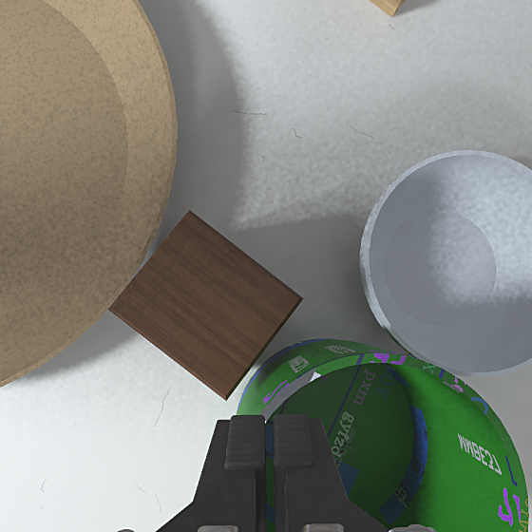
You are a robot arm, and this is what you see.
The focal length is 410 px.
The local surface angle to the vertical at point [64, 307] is 55°.
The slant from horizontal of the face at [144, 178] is 36°.
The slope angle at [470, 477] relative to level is 89°.
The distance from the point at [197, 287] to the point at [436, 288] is 0.137 m.
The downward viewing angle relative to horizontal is 84°.
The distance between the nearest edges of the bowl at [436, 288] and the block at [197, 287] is 0.034 m.
